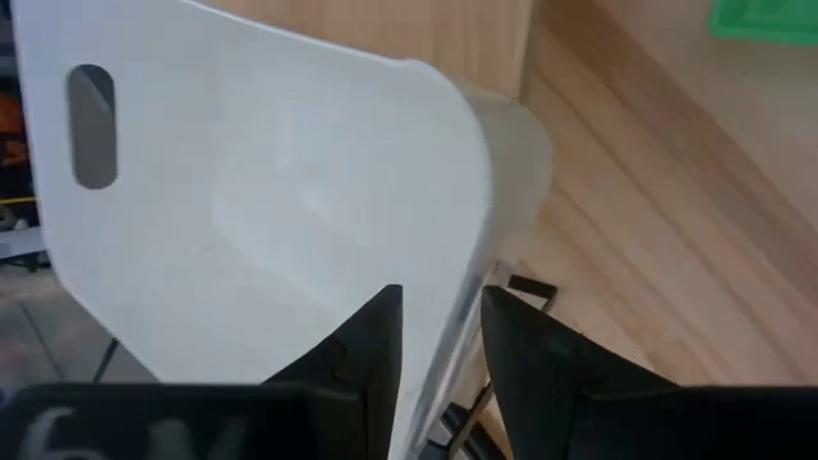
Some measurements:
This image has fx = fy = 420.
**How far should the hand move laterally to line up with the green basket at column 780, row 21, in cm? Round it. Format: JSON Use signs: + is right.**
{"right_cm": 17}

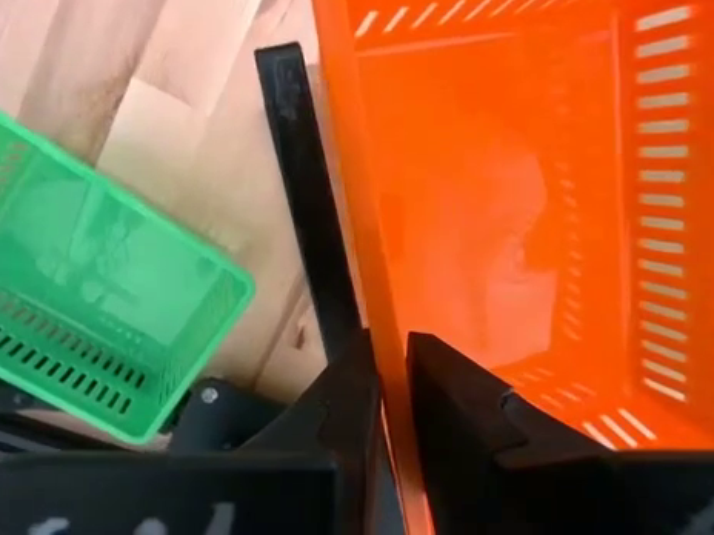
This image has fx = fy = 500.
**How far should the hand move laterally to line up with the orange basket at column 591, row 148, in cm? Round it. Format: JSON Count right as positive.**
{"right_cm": 9}

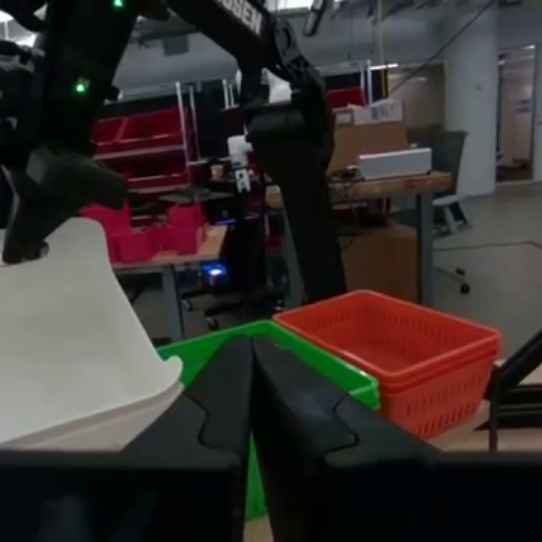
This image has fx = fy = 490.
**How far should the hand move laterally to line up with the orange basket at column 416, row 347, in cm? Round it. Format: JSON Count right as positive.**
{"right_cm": 17}

